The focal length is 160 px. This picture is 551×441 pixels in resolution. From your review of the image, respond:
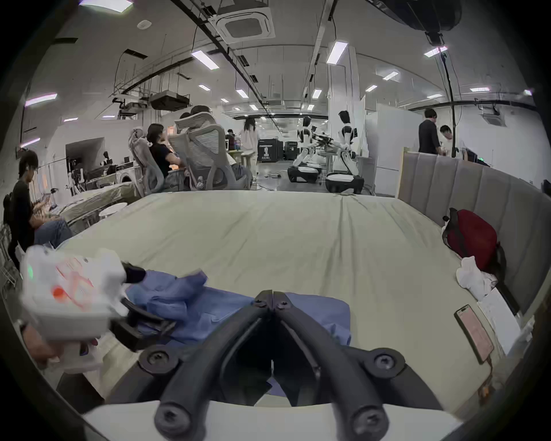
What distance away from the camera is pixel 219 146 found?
3.350 ft

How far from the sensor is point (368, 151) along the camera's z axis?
9.282 ft

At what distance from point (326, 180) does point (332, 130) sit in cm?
332.5

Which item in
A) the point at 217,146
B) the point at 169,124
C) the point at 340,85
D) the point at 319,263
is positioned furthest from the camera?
the point at 169,124

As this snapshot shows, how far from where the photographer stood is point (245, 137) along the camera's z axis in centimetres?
329.0

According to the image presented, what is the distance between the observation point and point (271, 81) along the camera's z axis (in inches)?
227.93

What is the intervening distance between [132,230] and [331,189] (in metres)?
2.884

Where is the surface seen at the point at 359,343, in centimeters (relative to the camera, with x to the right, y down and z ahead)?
(13.6, 19.8, 19.2)

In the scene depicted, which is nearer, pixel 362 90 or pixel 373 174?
pixel 373 174

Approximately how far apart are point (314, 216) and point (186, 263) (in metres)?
0.506

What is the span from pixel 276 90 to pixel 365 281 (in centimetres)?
854.4

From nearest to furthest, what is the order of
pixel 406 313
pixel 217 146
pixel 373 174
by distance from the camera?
1. pixel 406 313
2. pixel 217 146
3. pixel 373 174

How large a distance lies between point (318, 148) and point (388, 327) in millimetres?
3713

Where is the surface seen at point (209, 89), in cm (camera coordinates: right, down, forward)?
(-302.2, -598.7, 545.5)

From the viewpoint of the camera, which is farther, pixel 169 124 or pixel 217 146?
pixel 169 124

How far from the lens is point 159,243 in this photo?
0.462 m

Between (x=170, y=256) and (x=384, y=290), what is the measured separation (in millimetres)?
556

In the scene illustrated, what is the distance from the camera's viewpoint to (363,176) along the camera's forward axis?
123.69 inches

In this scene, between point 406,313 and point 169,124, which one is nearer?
point 406,313

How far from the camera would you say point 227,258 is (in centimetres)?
40.7

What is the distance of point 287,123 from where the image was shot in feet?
22.168

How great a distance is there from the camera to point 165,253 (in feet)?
1.355

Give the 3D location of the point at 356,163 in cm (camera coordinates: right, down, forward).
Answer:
(164.3, -116.0, 291.2)
